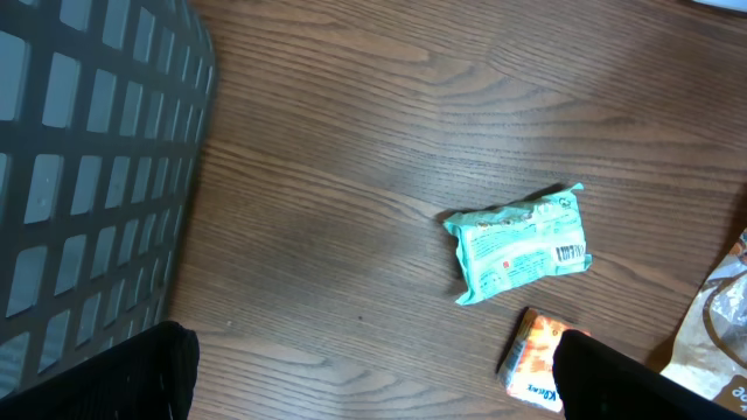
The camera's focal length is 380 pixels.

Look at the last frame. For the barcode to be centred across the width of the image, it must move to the left.
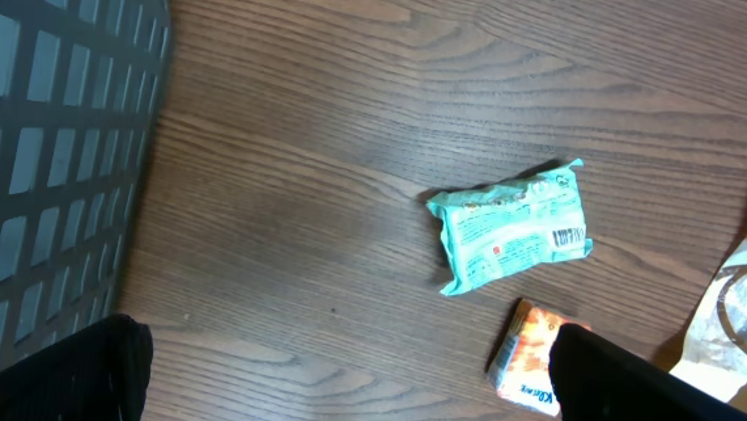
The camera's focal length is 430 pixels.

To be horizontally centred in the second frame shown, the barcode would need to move left.
